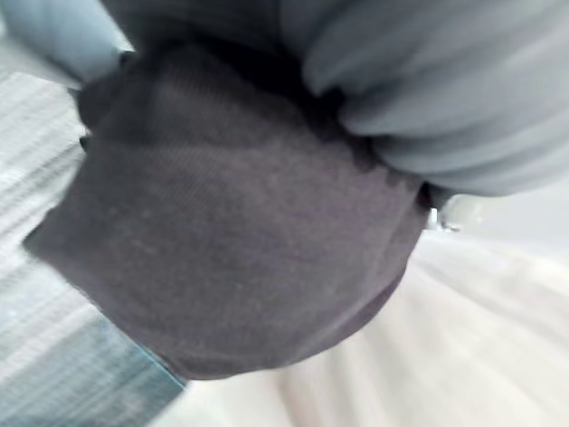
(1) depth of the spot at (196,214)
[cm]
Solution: 6.8 centimeters
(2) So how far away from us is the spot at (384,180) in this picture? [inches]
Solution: 3.1 inches
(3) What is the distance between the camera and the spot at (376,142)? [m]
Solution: 0.073 meters
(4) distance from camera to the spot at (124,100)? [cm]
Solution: 6.7 centimeters
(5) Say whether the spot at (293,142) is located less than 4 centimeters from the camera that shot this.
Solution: no
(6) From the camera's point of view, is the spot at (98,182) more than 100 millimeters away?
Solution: no
